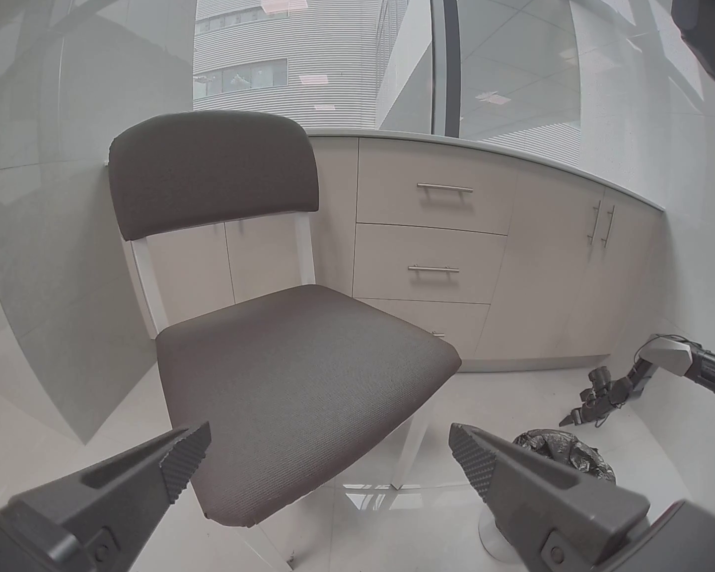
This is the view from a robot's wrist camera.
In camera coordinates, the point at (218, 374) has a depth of 28 centimeters.
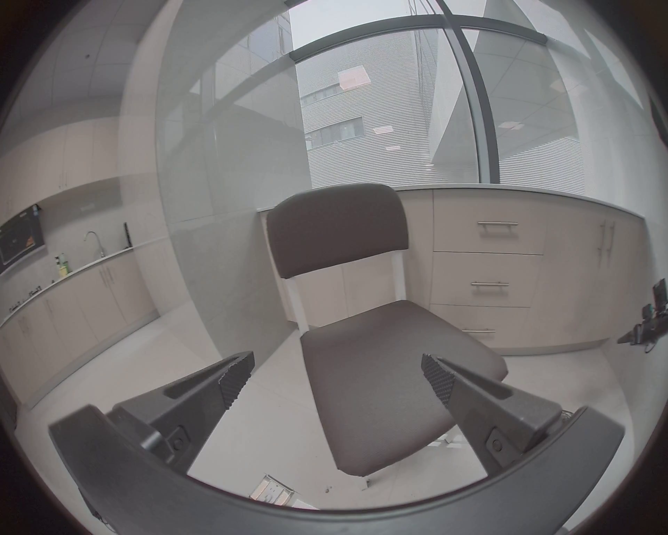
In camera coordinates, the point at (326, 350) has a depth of 40 centimeters.
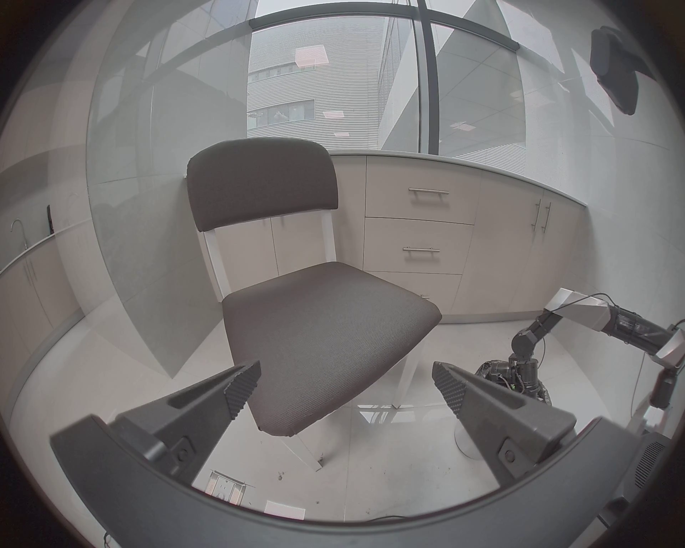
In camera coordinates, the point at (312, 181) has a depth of 47 centimeters.
